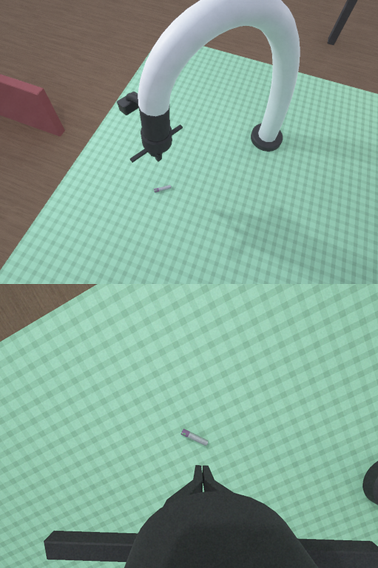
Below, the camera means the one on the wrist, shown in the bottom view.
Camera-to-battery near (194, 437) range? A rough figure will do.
27 cm.

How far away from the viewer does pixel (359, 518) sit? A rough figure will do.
31 cm.

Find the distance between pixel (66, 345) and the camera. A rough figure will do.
25 cm.

